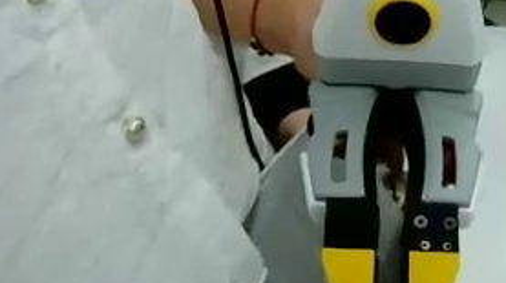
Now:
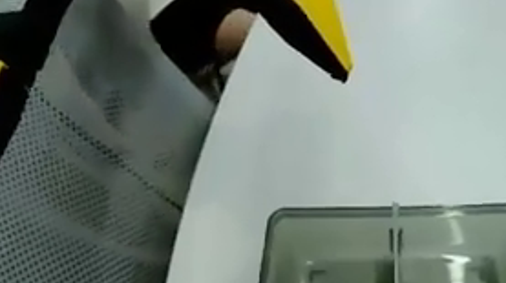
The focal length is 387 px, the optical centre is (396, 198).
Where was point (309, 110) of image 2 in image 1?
[475, 226]
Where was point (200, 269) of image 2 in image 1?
out of view
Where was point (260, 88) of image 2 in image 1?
hidden
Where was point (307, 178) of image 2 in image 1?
[483, 276]
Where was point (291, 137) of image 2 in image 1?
[467, 246]
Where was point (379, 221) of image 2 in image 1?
out of view
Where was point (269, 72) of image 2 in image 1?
hidden
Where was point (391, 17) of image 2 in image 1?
out of view
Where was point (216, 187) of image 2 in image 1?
hidden
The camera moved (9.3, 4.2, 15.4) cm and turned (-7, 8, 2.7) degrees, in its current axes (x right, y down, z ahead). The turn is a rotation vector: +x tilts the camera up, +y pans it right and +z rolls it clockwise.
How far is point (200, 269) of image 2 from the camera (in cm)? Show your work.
Same point in image 1: out of view, so can't triangulate
Depth ≈ 20.5 cm
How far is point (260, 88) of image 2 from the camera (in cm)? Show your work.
Same point in image 1: hidden, so can't triangulate
Depth ≈ 29.1 cm
